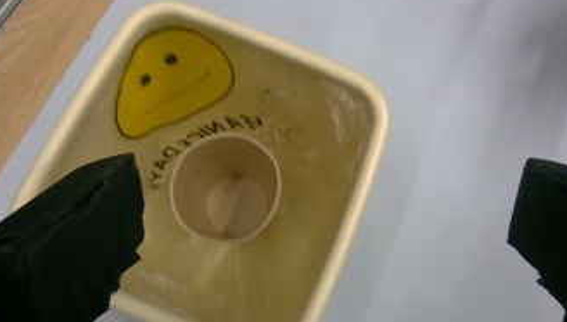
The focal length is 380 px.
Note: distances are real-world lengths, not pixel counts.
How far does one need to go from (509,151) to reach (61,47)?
45.3 cm

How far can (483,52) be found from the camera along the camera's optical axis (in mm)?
375

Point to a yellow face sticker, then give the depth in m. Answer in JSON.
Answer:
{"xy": [173, 92], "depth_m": 0.256}

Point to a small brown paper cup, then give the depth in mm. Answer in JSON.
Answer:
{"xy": [223, 186], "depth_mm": 326}

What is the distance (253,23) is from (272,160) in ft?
0.607

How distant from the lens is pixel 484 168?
34.8cm

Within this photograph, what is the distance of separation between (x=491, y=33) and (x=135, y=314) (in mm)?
405

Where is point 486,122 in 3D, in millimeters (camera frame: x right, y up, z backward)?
(197, 38, -358)

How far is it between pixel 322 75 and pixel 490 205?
230 mm

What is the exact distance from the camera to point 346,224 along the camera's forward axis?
0.187 metres

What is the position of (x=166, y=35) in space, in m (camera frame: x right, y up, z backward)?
(-0.070, 0.075, -0.224)

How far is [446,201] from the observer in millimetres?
340

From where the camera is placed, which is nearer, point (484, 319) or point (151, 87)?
point (151, 87)

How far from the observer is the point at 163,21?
0.214 meters

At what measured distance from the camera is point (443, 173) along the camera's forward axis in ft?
1.134

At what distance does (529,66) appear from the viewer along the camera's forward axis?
37.3 centimetres

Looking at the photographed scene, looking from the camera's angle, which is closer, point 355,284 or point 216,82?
point 216,82

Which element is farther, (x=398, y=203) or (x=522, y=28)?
(x=522, y=28)

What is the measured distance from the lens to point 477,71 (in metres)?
0.370
